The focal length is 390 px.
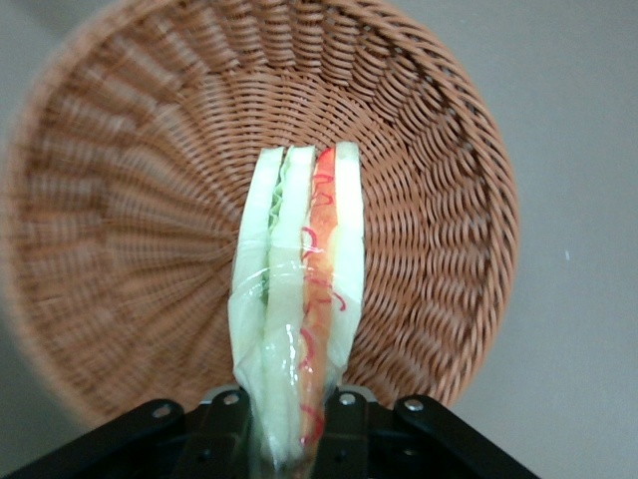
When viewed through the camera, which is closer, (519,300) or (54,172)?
(54,172)

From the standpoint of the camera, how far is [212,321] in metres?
0.26

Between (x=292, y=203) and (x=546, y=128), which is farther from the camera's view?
(x=546, y=128)

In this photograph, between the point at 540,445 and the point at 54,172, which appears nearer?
the point at 54,172

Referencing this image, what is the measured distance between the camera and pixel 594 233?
270 millimetres

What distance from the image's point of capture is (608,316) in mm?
276

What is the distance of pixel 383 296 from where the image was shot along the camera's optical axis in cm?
25.8

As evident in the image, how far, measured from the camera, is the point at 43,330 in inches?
8.90

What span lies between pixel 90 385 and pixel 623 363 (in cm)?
36.2

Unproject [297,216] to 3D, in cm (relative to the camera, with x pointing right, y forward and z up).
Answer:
(-1.0, 15.5, 1.1)

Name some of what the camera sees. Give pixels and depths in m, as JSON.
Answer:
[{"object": "wrapped sandwich", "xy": [299, 269], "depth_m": 0.141}]

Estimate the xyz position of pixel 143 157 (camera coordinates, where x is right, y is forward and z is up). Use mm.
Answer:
(-117, 253, 57)

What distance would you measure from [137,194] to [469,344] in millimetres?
227

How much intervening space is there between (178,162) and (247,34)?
9.0 cm

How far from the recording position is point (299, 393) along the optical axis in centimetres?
11.9

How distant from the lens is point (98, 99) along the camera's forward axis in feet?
0.74

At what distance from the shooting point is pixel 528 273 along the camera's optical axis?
273 mm

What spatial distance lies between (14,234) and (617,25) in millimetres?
399
